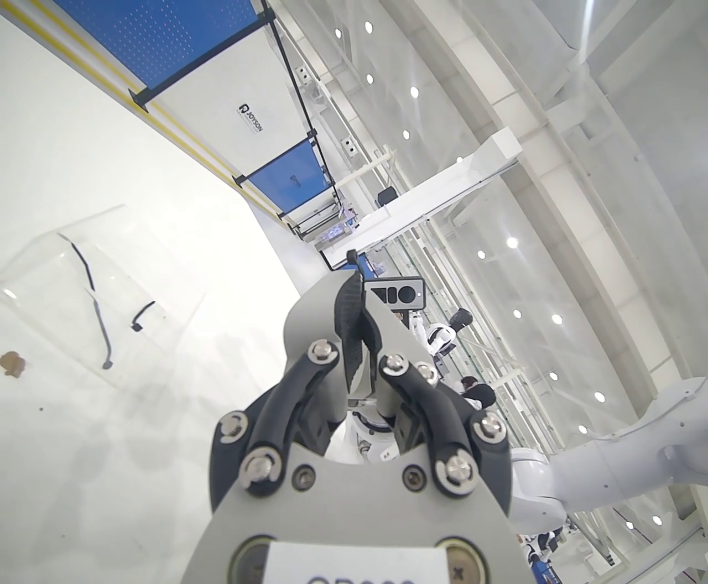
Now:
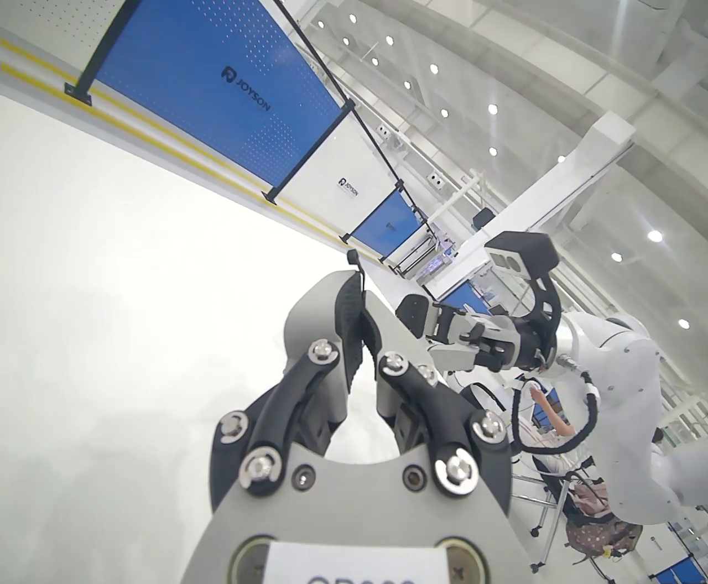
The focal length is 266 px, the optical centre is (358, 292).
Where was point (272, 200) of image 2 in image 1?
[143, 105]
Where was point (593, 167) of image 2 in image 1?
[482, 174]
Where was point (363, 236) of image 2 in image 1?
[261, 183]
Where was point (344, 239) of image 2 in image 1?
[238, 181]
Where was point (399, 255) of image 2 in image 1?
[300, 214]
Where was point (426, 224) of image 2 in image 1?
[333, 188]
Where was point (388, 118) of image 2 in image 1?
[311, 61]
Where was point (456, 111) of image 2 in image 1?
[381, 81]
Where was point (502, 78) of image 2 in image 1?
[429, 63]
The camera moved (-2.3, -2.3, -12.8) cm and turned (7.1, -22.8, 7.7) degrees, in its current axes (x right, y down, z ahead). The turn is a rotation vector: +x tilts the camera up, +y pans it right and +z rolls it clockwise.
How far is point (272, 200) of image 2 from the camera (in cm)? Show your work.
Same point in image 1: (143, 105)
Lens distortion: too large to triangulate
Depth ~ 242.1 cm
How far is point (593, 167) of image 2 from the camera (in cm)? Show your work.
Same point in image 1: (482, 174)
Lens distortion: too large to triangulate
Depth ~ 313.1 cm
